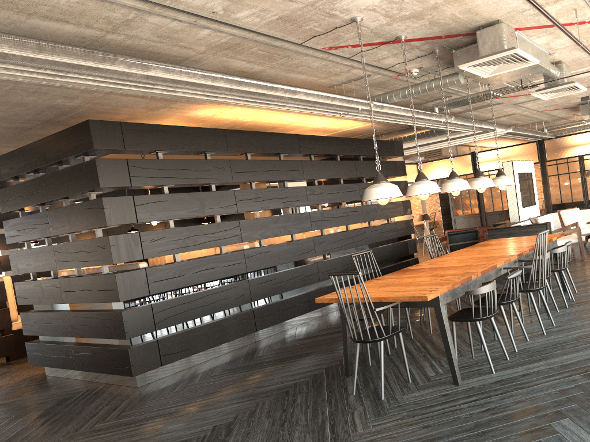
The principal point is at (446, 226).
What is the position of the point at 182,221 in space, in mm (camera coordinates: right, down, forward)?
(-6292, -108, 11394)

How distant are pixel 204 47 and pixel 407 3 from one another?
1855 millimetres

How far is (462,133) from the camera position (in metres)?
9.44

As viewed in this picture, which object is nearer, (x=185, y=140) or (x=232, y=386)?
(x=232, y=386)

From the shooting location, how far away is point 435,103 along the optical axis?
7209mm

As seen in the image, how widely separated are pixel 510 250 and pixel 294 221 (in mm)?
3196

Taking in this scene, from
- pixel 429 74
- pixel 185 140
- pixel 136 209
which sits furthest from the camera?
pixel 429 74

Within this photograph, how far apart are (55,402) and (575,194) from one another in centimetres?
1181

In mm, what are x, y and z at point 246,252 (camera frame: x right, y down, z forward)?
(-2563, 339, 6124)

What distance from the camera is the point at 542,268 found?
4.87 meters

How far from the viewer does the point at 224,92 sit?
14.1 feet

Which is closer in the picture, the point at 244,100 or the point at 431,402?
the point at 431,402

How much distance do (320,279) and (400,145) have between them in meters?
3.37

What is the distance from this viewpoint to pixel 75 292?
206 inches

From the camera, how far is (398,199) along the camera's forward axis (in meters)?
14.1

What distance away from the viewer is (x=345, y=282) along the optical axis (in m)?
7.67

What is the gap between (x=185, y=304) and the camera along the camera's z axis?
17.7ft

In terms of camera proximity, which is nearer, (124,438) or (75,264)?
(124,438)

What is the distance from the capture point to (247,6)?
11.7ft

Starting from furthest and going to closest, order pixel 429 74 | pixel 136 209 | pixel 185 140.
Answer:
pixel 429 74, pixel 185 140, pixel 136 209

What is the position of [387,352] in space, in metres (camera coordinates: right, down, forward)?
(-0.61, 1.31, 4.95)

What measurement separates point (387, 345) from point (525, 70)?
3490 millimetres

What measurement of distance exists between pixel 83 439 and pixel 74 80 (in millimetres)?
2768
